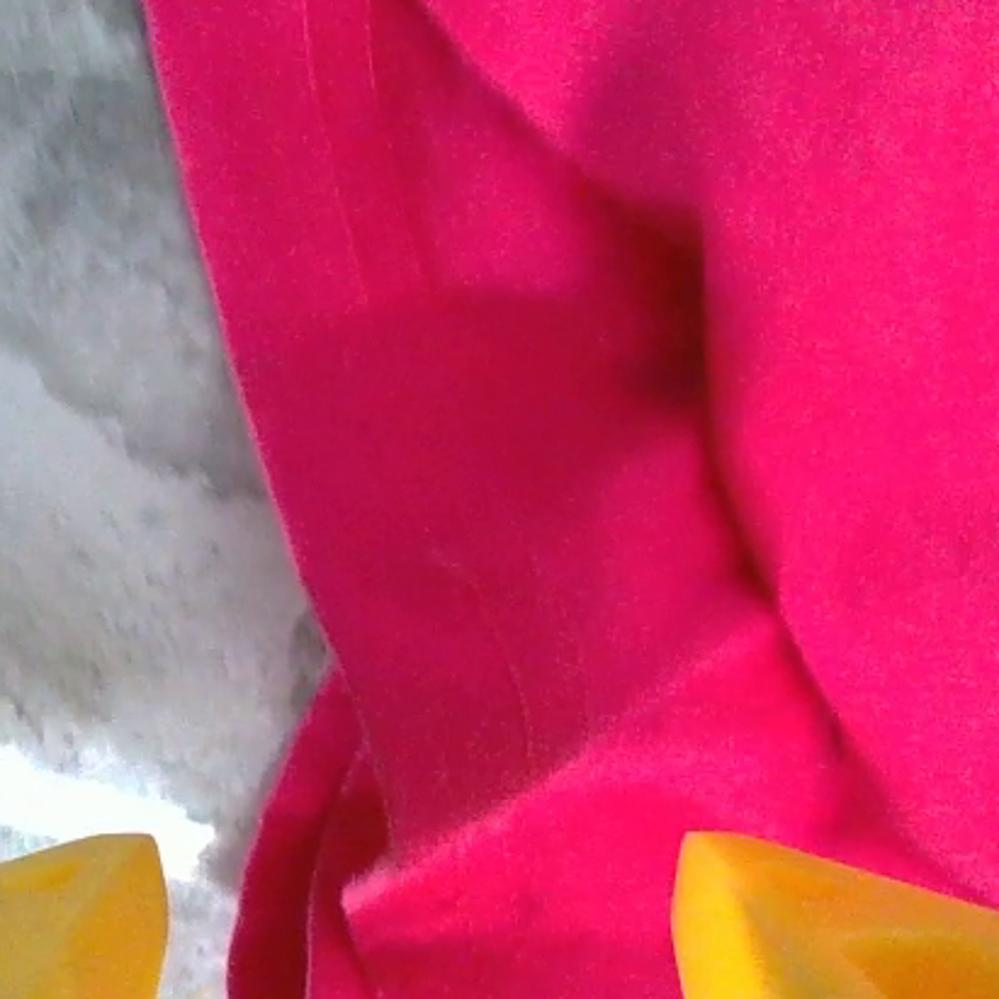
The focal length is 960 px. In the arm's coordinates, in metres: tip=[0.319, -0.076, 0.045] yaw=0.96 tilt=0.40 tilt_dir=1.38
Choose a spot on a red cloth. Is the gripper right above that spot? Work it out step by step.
Red cloth: pixel (698, 302)
Going straight down, the gripper lands at: (333, 745)
Offset right in the image ≈ 0.040 m
Offset up in the image ≈ 0.054 m
Image right, in the arm's axes = (cos(yaw), sin(yaw)) = (cos(0.96), sin(0.96)) = (0.574, 0.819)
Image up, in the arm's axes = (-sin(yaw), cos(yaw)) = (-0.819, 0.574)
Move = offset right · image right + offset up · image up = 0.040 · (0.574, 0.819) + 0.054 · (-0.819, 0.574) = (-0.021, 0.064) m
Target = tip + move = (0.319, -0.076) + (-0.021, 0.064) = (0.298, -0.012) m
Distance to move = √((-0.021)² + 0.064²) = 0.067 m
Lined up (within 0.02 m)? 0.067 ≥ 0.02, so no
